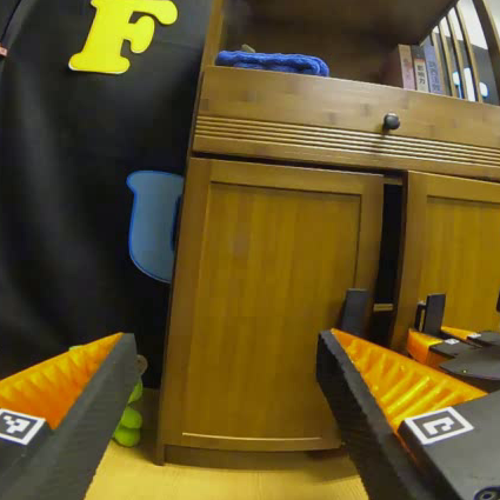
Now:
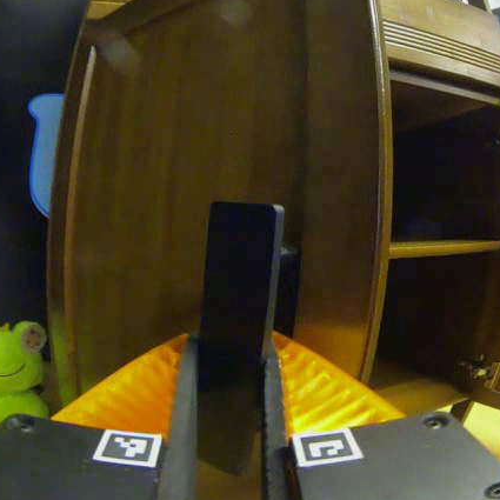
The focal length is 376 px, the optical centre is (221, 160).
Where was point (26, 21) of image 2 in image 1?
[119, 100]
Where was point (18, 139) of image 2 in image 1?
[118, 205]
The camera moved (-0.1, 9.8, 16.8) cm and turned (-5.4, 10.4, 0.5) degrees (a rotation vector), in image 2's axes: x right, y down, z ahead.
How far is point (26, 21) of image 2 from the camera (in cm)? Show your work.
In image 1: (119, 100)
Lens distortion: too large to triangulate
Depth: about 72.8 cm
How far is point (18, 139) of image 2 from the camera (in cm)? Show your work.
In image 1: (118, 205)
Lens distortion: too large to triangulate
Depth: about 69.6 cm
